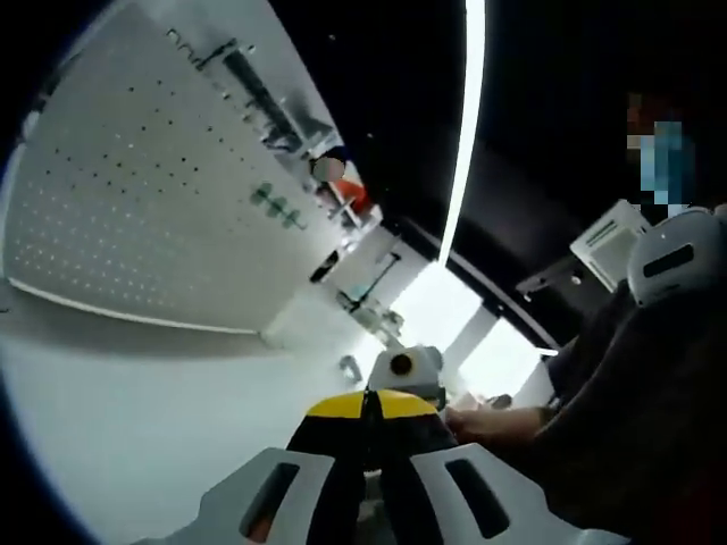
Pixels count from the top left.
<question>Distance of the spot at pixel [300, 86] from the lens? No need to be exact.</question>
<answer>226 cm.</answer>
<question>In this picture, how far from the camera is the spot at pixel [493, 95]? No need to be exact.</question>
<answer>145 cm.</answer>
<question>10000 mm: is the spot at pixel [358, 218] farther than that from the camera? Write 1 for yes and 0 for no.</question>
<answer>0</answer>
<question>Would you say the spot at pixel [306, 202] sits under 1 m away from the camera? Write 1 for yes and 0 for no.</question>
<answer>1</answer>
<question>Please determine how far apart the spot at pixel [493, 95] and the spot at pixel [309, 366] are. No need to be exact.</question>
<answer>They're about 239 cm apart.</answer>
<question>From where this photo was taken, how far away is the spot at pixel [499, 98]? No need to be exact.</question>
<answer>That's 143 cm.</answer>
